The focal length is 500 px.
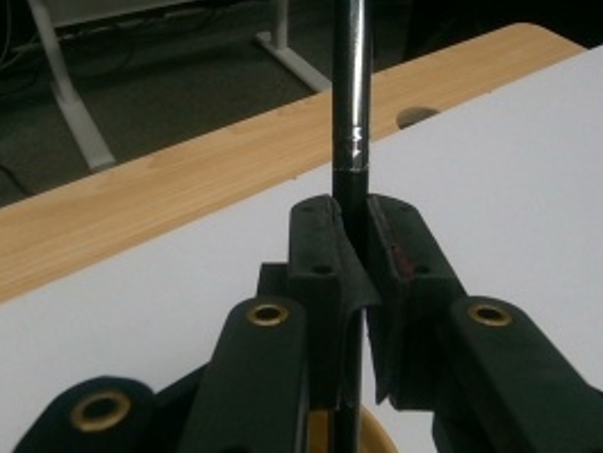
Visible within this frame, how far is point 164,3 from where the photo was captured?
1.505 m

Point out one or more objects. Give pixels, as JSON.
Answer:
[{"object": "thin dark pen", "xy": [351, 67]}]

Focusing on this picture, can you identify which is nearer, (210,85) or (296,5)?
(210,85)

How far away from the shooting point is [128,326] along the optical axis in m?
0.259

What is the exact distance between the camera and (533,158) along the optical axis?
0.364 metres

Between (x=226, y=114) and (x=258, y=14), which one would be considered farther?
(x=258, y=14)

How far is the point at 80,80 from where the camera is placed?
1639 millimetres

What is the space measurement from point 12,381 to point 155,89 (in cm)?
152.6

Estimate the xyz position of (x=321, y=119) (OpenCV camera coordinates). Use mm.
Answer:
(17, -92, 421)

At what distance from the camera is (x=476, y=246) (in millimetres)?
305

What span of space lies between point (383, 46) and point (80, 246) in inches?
66.53

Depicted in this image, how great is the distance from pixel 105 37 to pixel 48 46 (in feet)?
1.730

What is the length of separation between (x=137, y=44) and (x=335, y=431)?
1.964m

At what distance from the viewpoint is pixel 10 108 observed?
1.539 metres

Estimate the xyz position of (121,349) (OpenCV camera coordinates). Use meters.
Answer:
(-0.091, 0.062, 0.250)

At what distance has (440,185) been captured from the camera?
0.340 m

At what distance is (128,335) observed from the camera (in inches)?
10.04

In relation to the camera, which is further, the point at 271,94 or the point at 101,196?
the point at 271,94
